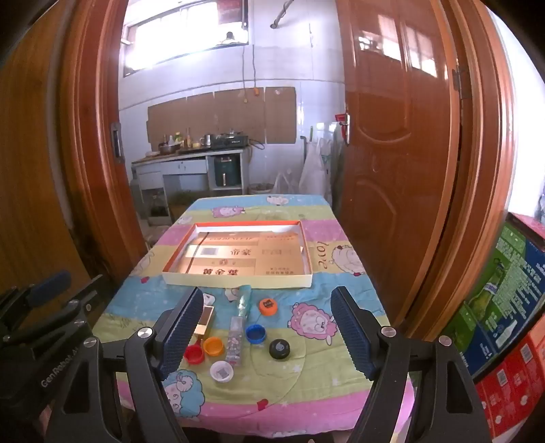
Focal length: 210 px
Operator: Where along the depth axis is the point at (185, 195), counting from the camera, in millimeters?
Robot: About 2187 millimeters
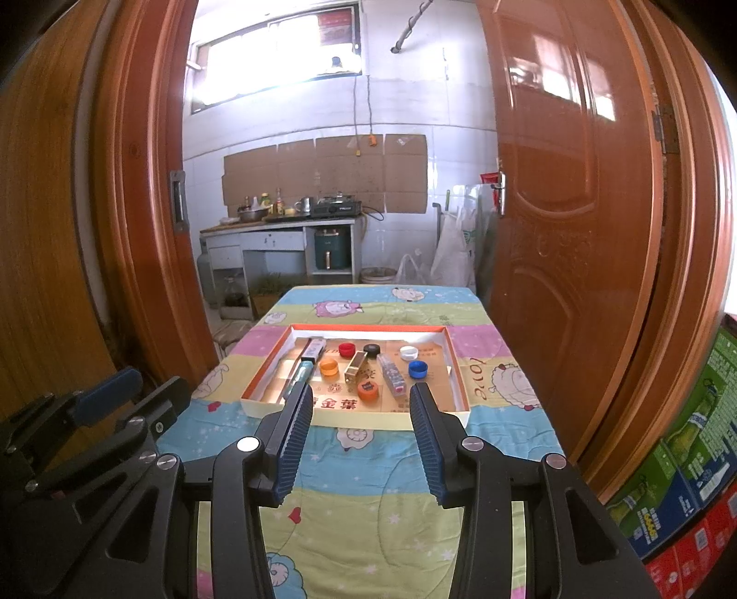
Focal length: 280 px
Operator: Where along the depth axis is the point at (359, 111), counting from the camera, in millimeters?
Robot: About 1872 millimeters
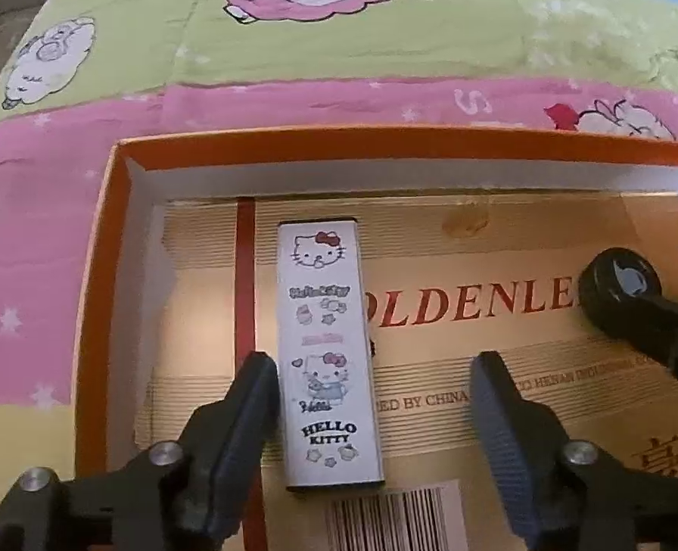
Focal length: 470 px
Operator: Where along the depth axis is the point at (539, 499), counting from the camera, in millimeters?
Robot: About 69 millimeters
